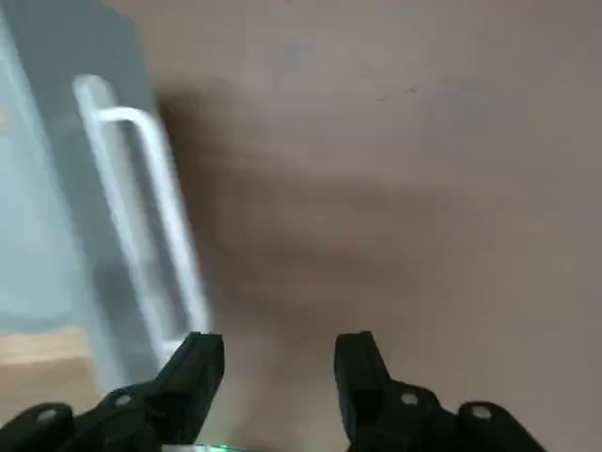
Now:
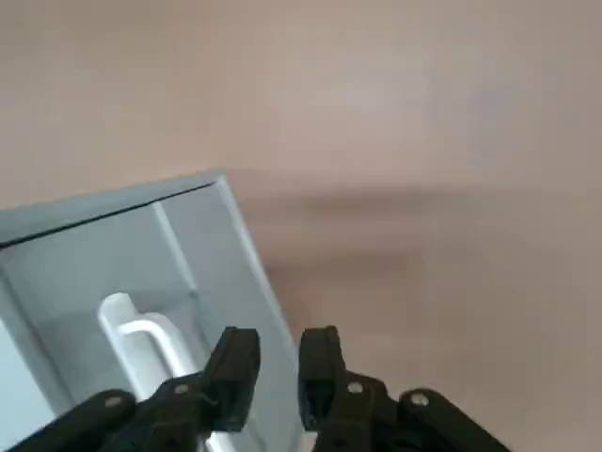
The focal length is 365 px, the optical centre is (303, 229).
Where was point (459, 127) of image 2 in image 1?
[263, 77]
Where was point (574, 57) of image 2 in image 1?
[366, 34]
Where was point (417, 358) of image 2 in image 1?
[209, 292]
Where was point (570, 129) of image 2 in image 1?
[357, 100]
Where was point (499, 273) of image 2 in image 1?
[287, 223]
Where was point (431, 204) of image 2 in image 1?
[232, 147]
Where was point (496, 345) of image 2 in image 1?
[278, 289]
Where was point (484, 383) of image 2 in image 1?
[266, 323]
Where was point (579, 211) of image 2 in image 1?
[357, 177]
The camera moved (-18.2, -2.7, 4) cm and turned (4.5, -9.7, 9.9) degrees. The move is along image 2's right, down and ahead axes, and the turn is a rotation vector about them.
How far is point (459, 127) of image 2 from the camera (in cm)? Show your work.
In image 1: (263, 77)
Lens distortion: small
Corrected for the turn = (263, 77) rotated by (-4.5, 9.7, -9.9) degrees = (303, 114)
Parallax in x = 303 − 459 = -156 px
Pixels from centre = 303 − 303 = 0 px
Depth = (focal length × move right − pixels from centre × move ahead) / parallax = (365 × (-18.2) − 0 × 4) / (-156) = (-6643 − 0) / (-156) = -6643 / (-156) = 42.6 cm
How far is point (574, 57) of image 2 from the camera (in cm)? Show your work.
In image 1: (366, 34)
Lens distortion: small
Corrected for the turn = (366, 34) rotated by (-4.5, 9.7, -9.9) degrees = (395, 50)
Parallax in x = 395 − 574 = -179 px
Pixels from centre = 395 − 303 = 92 px
Depth = (focal length × move right − pixels from centre × move ahead) / parallax = (365 × (-18.2) − 92 × 4) / (-179) = (-6643 − 368) / (-179) = -7011 / (-179) = 39.2 cm
